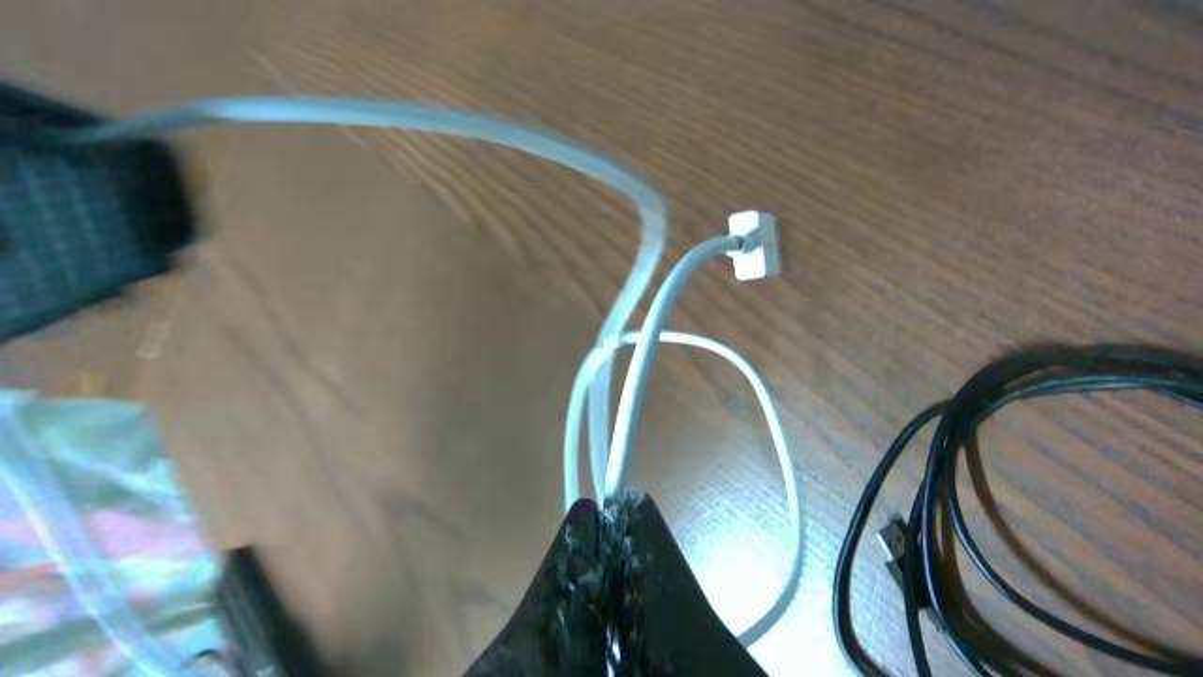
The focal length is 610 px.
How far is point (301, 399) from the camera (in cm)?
55.2
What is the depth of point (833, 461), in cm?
28.2
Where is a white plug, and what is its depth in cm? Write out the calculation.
Position in the image: (754, 224)
Edges: (753, 211), (753, 279)
Size in the image = 279 - 211 = 68 px
Real size ≈ 3.4 cm
Distance = focal length * real size / size in the image = 610 * 3.4 / 68 = 30.5 cm
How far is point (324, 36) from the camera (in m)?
0.588
